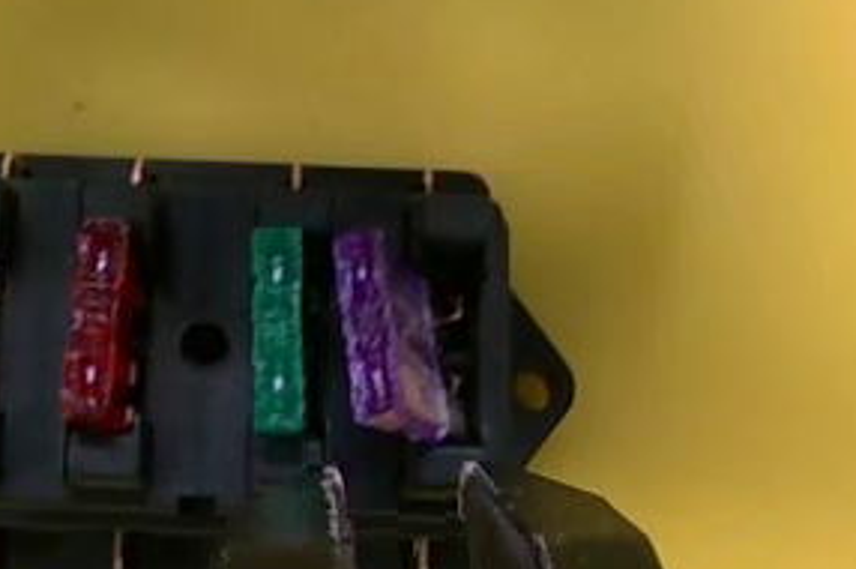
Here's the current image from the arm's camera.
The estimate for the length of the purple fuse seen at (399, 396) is 0.02 m.
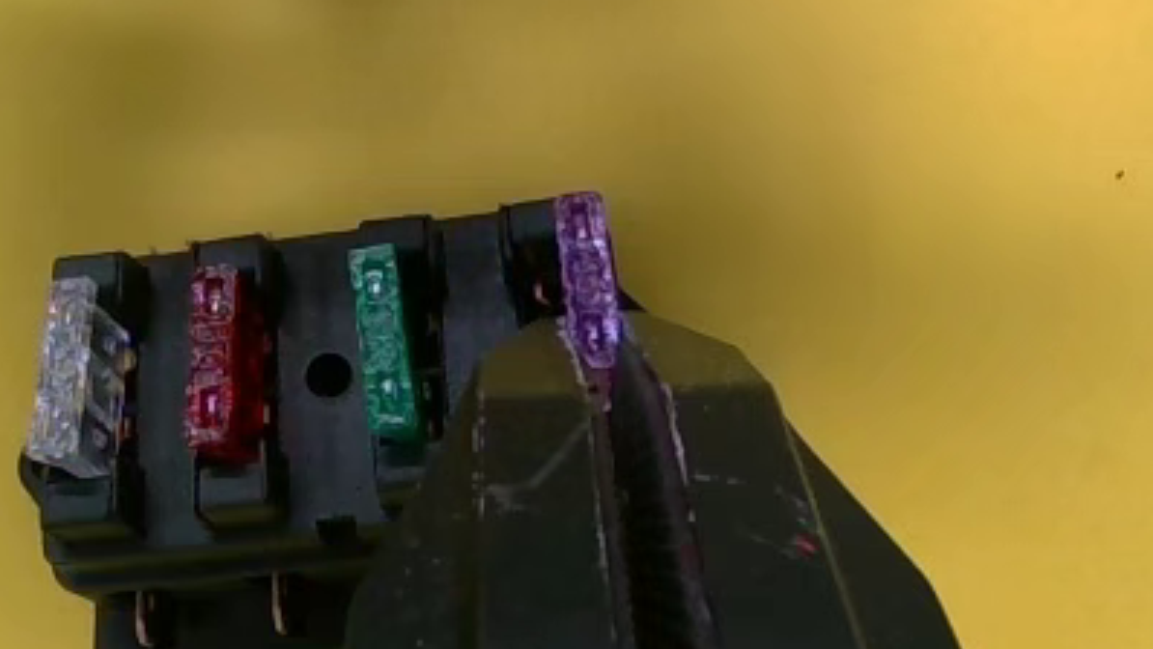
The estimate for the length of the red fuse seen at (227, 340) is 0.02 m.
